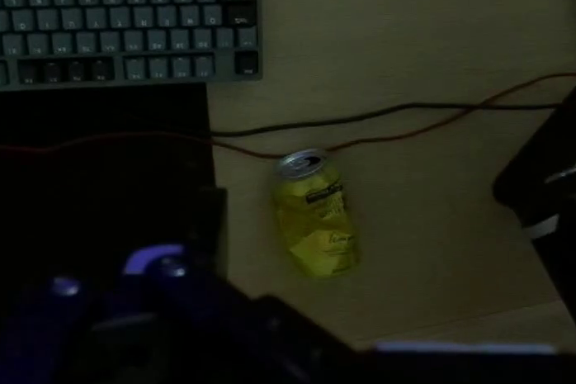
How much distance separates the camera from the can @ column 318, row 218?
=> Maybe 57.0 centimetres.
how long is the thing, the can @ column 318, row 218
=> It measures roughly 12.6 centimetres.
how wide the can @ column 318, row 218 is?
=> Approximately 7.1 centimetres.
